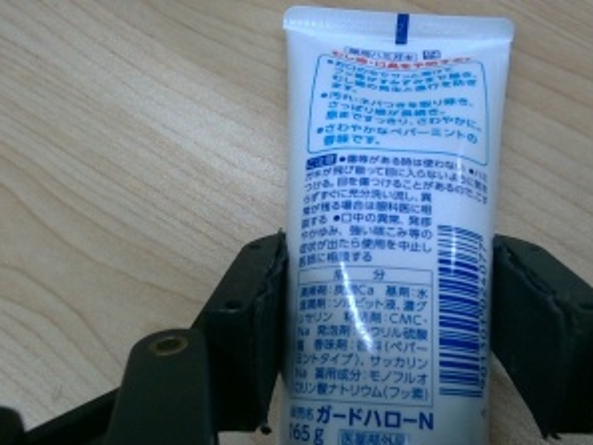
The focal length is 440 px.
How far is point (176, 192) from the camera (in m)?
0.117
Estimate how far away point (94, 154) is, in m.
0.120
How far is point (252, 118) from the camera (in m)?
0.121
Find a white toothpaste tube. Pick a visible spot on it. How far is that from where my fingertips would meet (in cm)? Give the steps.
Where the fingertips would meet: pixel (385, 264), depth ≈ 11.2 cm
White toothpaste tube: pixel (400, 74), depth ≈ 9.4 cm
Ahead = object depth - fingertip depth = 9.4 - 11.2 = -1.8 cm
Right of the fingertips ≈ 0.2 cm
Down from the fingertips ≈ -4.2 cm
Straight-line distance = √(ahead² + right² + down²) = √((-1.8)² + 0.2² + (-4.2)²) = 4.6 cm
